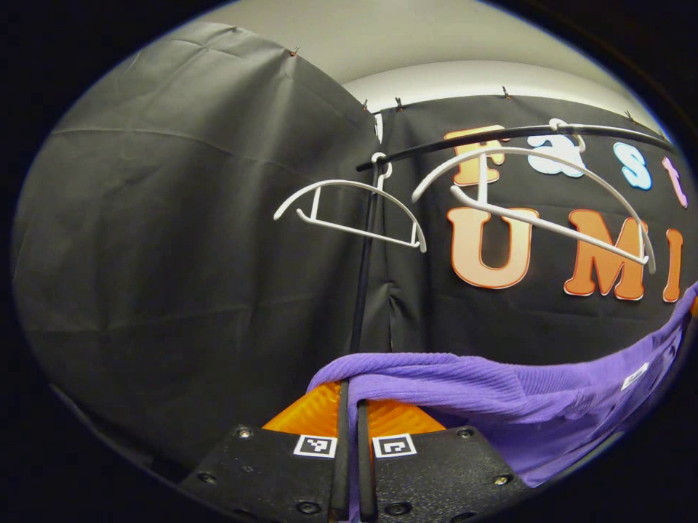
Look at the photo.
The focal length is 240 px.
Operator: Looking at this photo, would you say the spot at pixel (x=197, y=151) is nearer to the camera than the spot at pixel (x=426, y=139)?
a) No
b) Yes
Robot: b) Yes
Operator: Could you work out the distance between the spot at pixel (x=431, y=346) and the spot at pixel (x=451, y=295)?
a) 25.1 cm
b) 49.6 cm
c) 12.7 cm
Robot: a) 25.1 cm
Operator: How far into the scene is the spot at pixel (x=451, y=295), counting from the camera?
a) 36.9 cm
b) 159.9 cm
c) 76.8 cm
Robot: c) 76.8 cm
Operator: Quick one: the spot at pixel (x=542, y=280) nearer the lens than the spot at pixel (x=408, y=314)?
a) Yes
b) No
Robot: a) Yes
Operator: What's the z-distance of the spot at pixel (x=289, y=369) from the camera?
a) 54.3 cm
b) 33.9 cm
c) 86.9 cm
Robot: a) 54.3 cm
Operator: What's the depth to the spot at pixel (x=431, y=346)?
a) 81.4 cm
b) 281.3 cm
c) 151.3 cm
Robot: a) 81.4 cm
